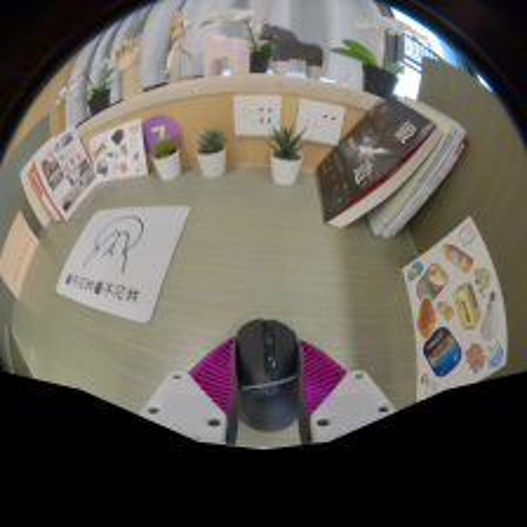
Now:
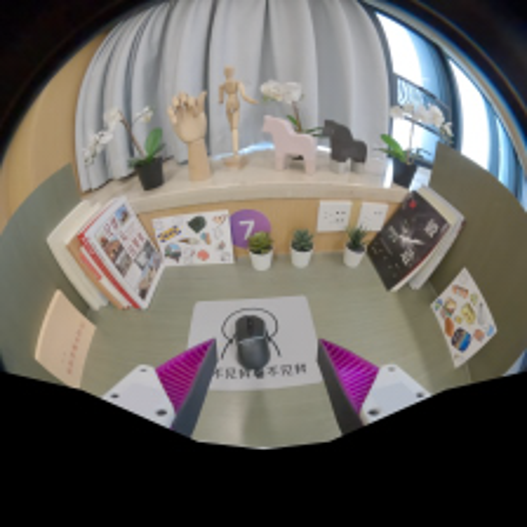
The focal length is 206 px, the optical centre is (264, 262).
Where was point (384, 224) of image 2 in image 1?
[342, 136]
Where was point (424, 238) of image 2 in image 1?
[392, 146]
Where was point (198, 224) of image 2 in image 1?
[120, 137]
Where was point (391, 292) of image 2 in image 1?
[331, 226]
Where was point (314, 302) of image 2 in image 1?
[197, 216]
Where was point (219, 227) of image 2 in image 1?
[134, 136]
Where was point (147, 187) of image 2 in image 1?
[93, 113]
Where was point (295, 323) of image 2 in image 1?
[158, 237]
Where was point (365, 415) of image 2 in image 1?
on the gripper
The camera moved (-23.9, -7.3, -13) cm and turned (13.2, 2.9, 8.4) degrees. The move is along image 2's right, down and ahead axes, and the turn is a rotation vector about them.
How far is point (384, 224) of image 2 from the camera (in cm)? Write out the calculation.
In image 1: (342, 136)
Lens distortion: too large to triangulate
Depth ≈ 51.1 cm
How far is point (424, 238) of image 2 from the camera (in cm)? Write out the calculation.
In image 1: (392, 146)
Lens distortion: too large to triangulate
Depth ≈ 37.4 cm
